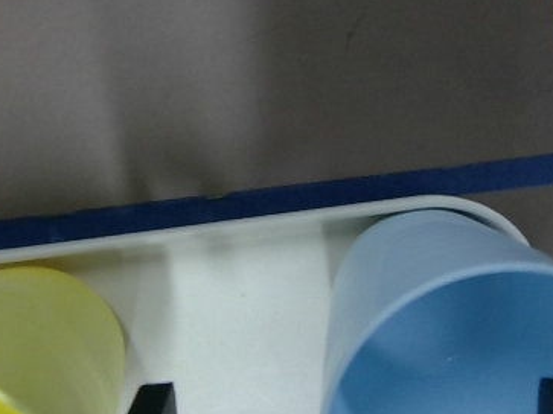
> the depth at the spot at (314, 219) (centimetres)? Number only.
22.1
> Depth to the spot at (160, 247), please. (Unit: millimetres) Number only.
223
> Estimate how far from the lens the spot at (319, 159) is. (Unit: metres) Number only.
0.220
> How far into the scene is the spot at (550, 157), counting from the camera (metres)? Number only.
0.221
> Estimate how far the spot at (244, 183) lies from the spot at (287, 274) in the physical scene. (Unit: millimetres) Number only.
32
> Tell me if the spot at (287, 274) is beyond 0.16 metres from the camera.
Yes
